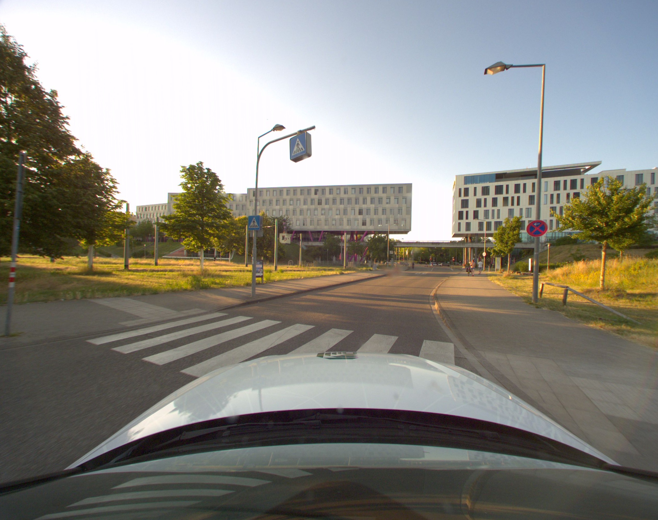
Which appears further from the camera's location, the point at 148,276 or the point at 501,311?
the point at 148,276

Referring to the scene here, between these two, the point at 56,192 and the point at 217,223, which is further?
the point at 217,223

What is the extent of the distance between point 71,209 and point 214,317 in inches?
400

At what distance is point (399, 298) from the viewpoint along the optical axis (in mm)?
9853

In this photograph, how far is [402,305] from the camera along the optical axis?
839 centimetres

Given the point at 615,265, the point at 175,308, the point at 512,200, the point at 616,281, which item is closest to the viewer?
the point at 175,308

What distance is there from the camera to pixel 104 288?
10415mm

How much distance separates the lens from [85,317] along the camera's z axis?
6174 millimetres

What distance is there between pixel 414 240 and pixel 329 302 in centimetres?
6471

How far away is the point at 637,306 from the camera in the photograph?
8382 mm

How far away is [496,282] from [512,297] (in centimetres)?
768

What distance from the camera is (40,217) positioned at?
10530mm

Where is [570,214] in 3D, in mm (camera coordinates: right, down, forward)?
(11823, -2150, 12279)

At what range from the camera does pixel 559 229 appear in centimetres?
1213

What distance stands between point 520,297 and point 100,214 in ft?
71.0

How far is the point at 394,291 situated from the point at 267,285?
6.62 m

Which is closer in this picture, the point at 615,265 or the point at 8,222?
the point at 8,222

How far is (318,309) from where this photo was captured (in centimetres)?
779

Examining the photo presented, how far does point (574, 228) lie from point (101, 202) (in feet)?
79.4

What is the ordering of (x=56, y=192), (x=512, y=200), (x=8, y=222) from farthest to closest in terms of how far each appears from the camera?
(x=512, y=200), (x=56, y=192), (x=8, y=222)

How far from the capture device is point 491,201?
235ft

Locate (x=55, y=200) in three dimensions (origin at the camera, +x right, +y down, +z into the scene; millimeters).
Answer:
(-11502, -2359, 10190)

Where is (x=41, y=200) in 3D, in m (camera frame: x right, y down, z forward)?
(-11.81, -2.32, 9.95)
